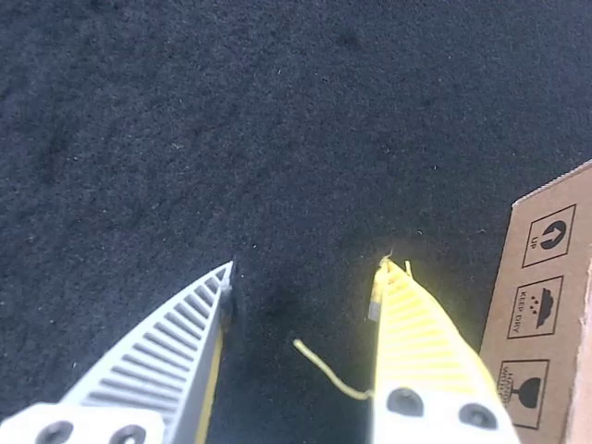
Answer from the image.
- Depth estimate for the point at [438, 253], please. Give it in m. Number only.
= 0.183
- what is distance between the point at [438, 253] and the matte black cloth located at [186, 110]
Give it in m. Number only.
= 0.127
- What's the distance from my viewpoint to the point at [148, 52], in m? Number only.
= 0.193
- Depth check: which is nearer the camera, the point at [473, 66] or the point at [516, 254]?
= point at [516, 254]
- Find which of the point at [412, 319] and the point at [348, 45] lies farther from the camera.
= point at [348, 45]
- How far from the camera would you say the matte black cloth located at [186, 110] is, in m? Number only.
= 0.186
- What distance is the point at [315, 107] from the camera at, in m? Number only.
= 0.199
